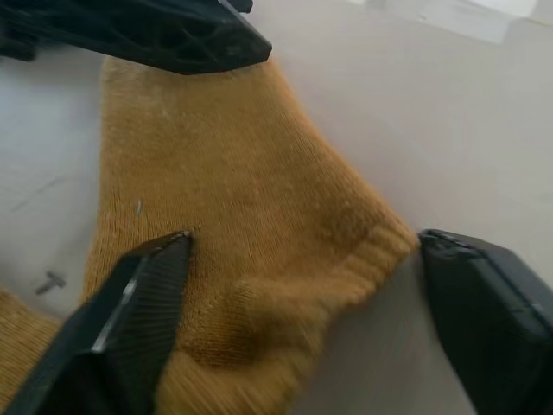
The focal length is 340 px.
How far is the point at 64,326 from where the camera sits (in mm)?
60

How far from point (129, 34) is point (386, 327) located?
0.122m

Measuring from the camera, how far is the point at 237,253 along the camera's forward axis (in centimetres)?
9.7

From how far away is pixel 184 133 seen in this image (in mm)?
121

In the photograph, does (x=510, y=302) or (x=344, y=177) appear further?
(x=344, y=177)

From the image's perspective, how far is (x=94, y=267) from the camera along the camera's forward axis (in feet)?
0.330

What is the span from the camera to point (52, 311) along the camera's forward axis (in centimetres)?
9.1

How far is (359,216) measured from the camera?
0.091 meters

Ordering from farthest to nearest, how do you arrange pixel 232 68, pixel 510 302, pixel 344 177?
1. pixel 232 68
2. pixel 344 177
3. pixel 510 302

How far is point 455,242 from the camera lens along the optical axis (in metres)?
0.082

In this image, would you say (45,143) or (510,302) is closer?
(510,302)

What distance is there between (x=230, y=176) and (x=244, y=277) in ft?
0.119

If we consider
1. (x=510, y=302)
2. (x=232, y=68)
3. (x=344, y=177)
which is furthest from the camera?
(x=232, y=68)

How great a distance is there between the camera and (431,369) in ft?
0.262

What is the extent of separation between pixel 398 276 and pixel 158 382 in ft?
0.206

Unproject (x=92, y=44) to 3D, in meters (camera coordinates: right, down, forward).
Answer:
(-0.059, -0.054, 0.111)

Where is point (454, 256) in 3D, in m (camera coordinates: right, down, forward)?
(0.041, 0.011, 0.076)

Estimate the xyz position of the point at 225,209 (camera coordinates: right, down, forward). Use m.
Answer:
(-0.014, 0.001, 0.106)

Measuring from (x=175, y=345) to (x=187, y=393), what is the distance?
0.048ft

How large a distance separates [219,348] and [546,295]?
68 millimetres

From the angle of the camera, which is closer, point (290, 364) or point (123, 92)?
point (290, 364)

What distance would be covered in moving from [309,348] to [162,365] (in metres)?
0.033

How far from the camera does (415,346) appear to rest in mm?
82
